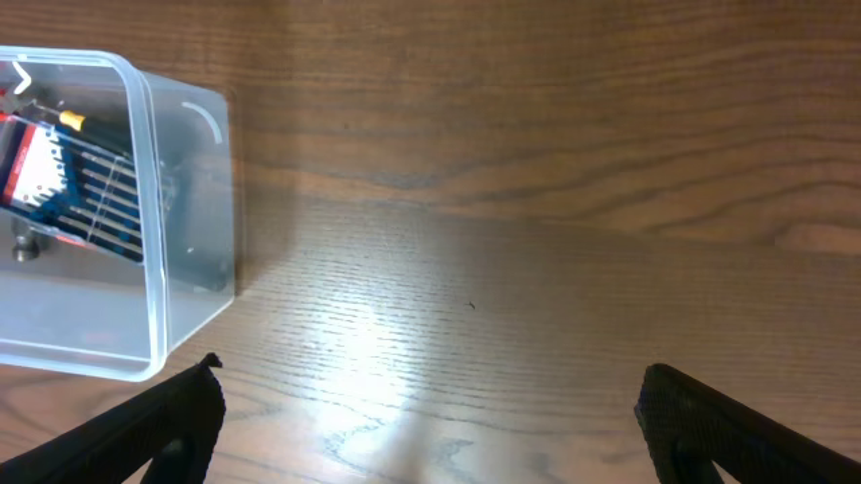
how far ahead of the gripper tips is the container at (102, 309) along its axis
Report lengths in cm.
23.8cm
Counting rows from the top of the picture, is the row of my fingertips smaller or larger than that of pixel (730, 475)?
smaller
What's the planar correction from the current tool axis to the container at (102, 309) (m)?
0.279m left, 0.137m down
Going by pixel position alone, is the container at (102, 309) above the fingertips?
yes
